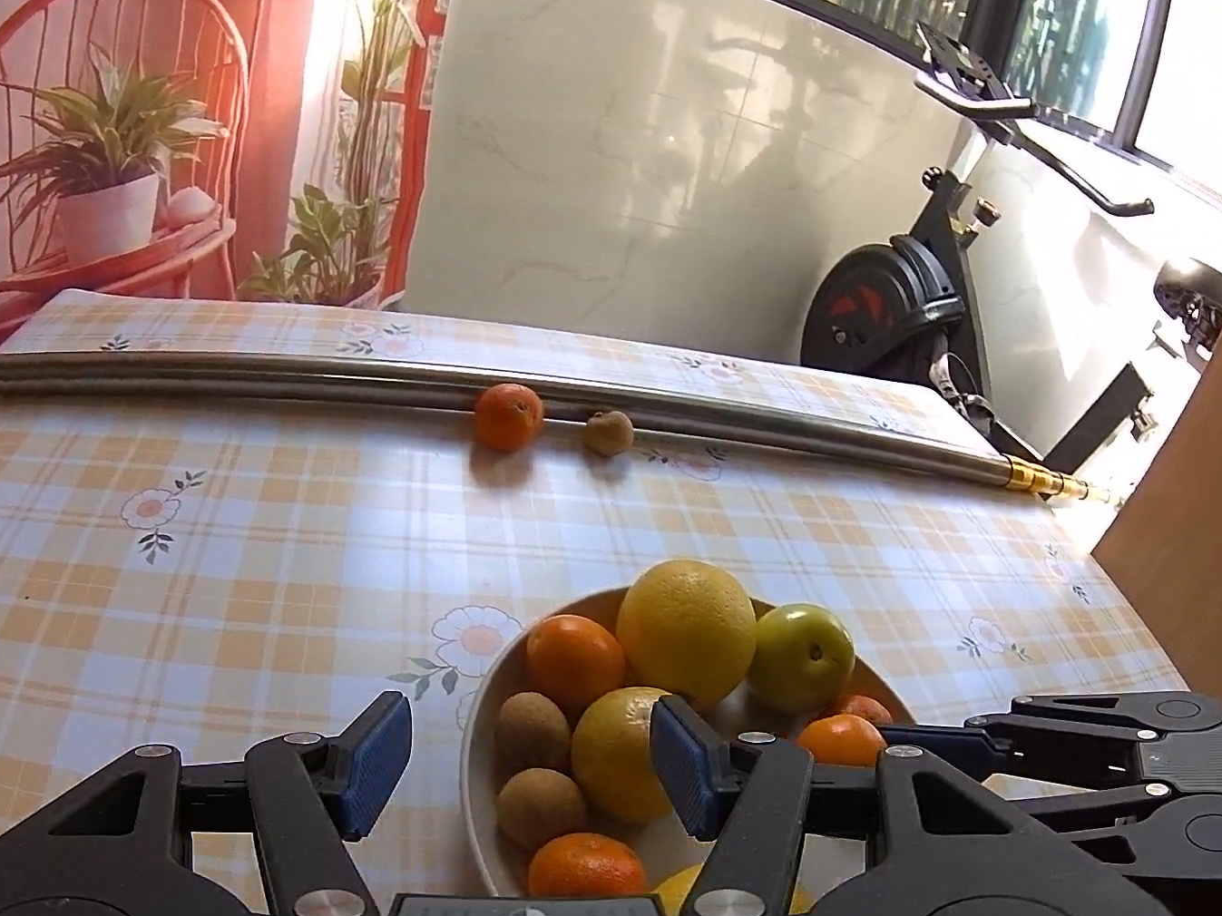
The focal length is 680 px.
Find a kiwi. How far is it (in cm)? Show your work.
Position in the image: (539, 807)
Endpoints: (498, 822), (579, 789)
Apparent size = sqrt((579 - 498)**2 + (822 - 789)**2) = 87 px
Physical size ~ 2.8 cm
Depth = focal length * physical size / apparent size = 680 * 2.8 / 87 = 21.9 cm
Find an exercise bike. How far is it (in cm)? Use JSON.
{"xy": [892, 312], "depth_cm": 116.6}
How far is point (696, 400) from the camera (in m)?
0.427
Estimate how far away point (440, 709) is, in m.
0.253
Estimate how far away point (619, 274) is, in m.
1.462
